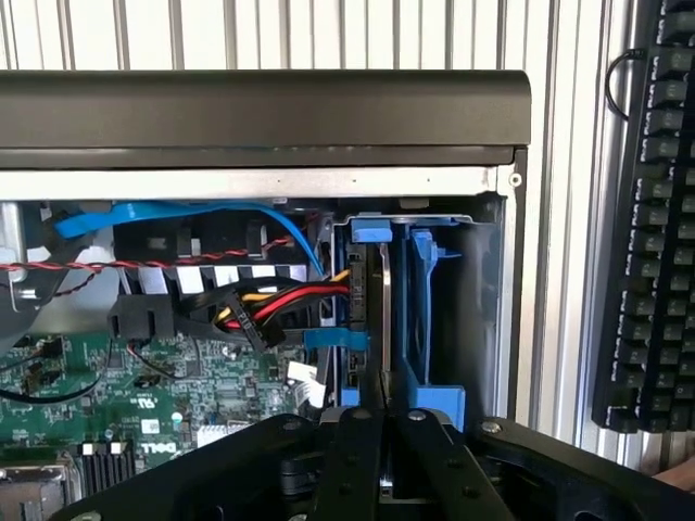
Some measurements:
Please tell me the depth of the disk seen at (382, 327) as seen from the camera.
A: 67.9 centimeters B: 18.9 centimeters C: 35.8 centimeters
B
Quick one: depth of the black keyboard seen at (652, 217)?
A: 14.2 centimeters B: 30.5 centimeters C: 65.6 centimeters D: 140.9 centimeters
B
Find out if the spot at pixel (258, 197) is farther than 11 centimeters from the camera
A: Yes B: No
A
What's the straight distance from the black keyboard seen at (652, 217) over to the spot at pixel (140, 64)?
A: 39.3 centimeters B: 63.6 centimeters C: 103.0 centimeters
A
Report the depth value at the spot at pixel (105, 23).
A: 31.2 centimeters B: 57.8 centimeters
A
How much distance separates the camera from the spot at pixel (443, 337)?
A: 23.7 centimeters B: 41.1 centimeters C: 71.2 centimeters D: 123.4 centimeters
A
